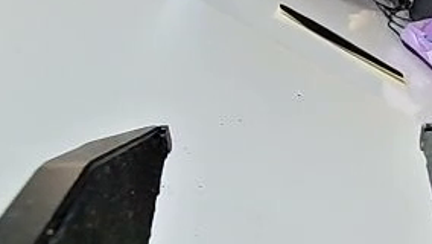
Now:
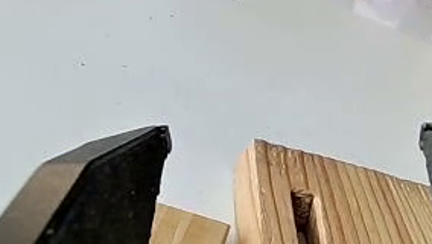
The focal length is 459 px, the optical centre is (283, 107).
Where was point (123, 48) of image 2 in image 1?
[202, 164]
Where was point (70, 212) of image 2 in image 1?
on the gripper
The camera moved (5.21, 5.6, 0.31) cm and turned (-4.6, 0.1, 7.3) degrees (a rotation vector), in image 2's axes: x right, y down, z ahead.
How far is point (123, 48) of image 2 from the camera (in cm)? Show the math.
Same point in image 1: (202, 164)
Lens distortion: small
Corrected for the turn = (202, 164) rotated by (4.6, -0.1, -7.3) degrees = (207, 137)
Parallax in y = 137 - 48 = 89 px
Pixels from centre = 137 - 107 = 30 px
Depth = (focal length × move down - pixels from centre × move ahead) / parallax = (459 × 5.6 - 30 × 0.31) / 89 = (2570.4 - 9.3) / 89 = 2561.1 / 89 = 28.8 cm
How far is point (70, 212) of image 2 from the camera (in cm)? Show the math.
Same point in image 1: it moves with the camera, so can't triangulate
Depth ≈ 6.3 cm
